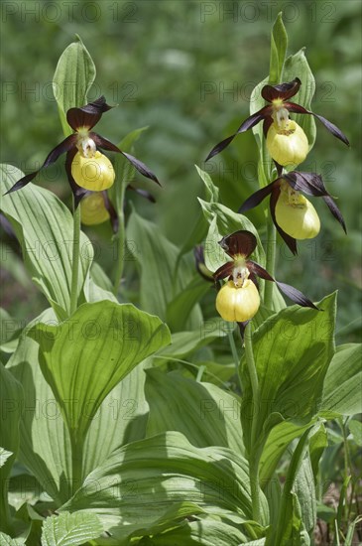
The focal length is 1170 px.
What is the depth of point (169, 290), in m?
0.885
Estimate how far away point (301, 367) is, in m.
0.631
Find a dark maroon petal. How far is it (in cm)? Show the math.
Position in the image: (48, 162)
Opposite edges: (5, 194), (75, 136)
Size in pixels = √((75 - 5)² + (194 - 136)²) = 91 px
Physical size ≈ 4.9 cm
Depth = focal length × physical size / size in pixels = 1170 × 4.9 / 91 = 63.0 cm
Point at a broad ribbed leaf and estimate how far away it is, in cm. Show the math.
Position in the image: (41, 420)
Opposite edges: (29, 325), (57, 503)
Size in pixels = √((57 - 29)² + (503 - 325)²) = 180 px
Physical size ≈ 11.2 cm
Depth = focal length × physical size / size in pixels = 1170 × 11.2 / 180 = 72.8 cm
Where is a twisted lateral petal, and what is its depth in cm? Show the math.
Position in the image: (282, 286)
Opposite edges: (247, 262), (318, 310)
Size in pixels = √((318 - 247)² + (310 - 262)²) = 86 px
Physical size ≈ 4.4 cm
Depth = focal length × physical size / size in pixels = 1170 × 4.4 / 86 = 59.9 cm
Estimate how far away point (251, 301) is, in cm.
59.1
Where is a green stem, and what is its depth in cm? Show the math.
Position in the image: (254, 426)
Opposite edges: (250, 323), (258, 521)
Size in pixels = √((258 - 250)² + (521 - 323)²) = 198 px
Physical size ≈ 10.8 cm
Depth = focal length × physical size / size in pixels = 1170 × 10.8 / 198 = 63.8 cm
